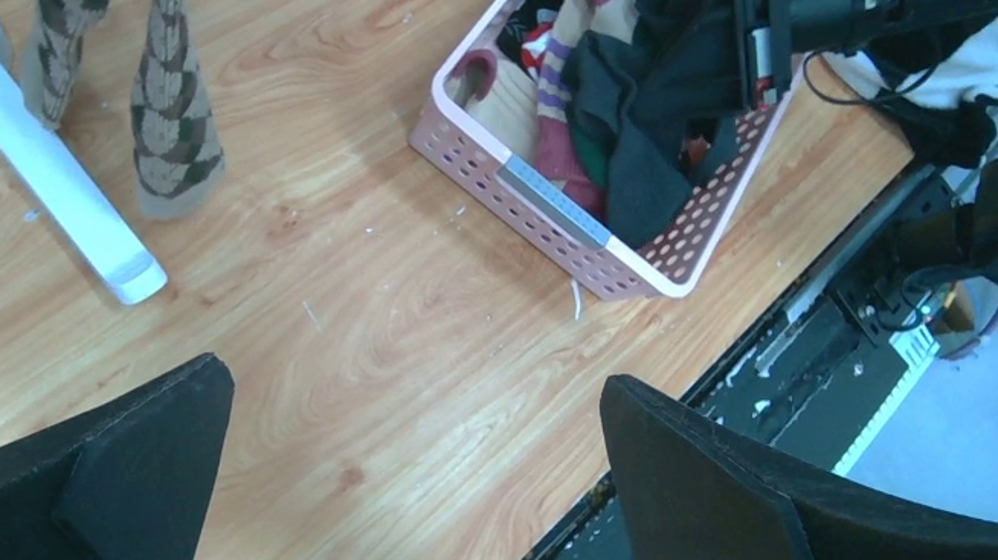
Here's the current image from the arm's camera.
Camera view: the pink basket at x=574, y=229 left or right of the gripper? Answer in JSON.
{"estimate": "right"}
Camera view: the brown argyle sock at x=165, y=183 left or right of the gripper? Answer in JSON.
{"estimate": "left"}
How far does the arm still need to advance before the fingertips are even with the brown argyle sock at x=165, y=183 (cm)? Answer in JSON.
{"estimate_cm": 19.6}
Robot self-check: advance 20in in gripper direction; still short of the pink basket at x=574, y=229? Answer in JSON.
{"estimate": false}
